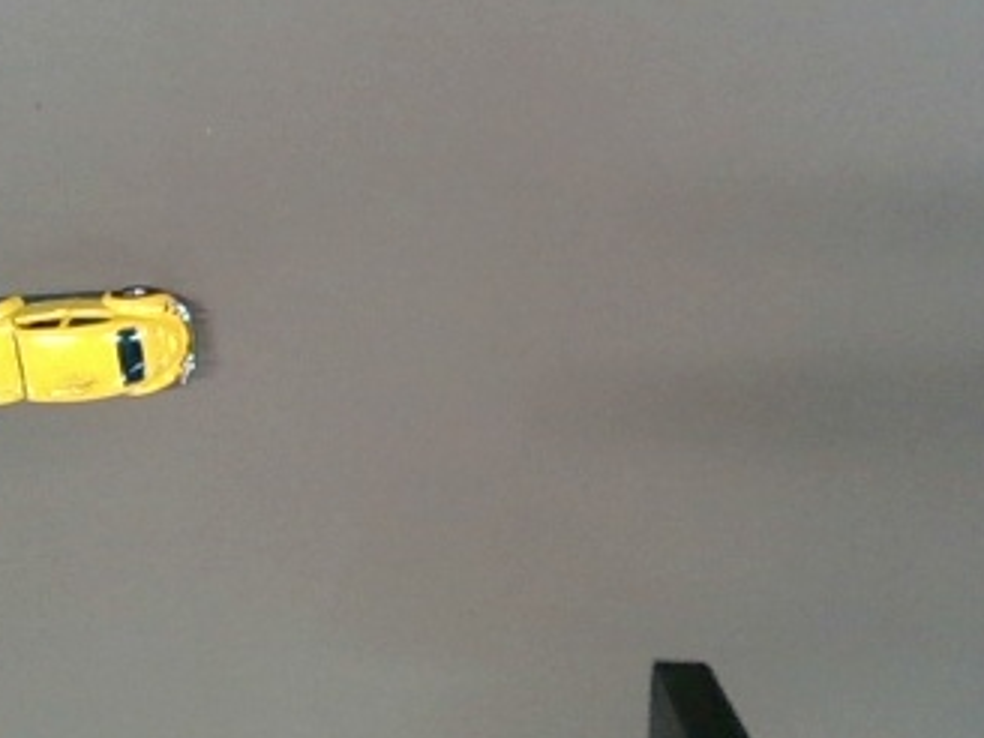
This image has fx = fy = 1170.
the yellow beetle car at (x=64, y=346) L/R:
left
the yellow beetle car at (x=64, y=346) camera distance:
50.1 cm
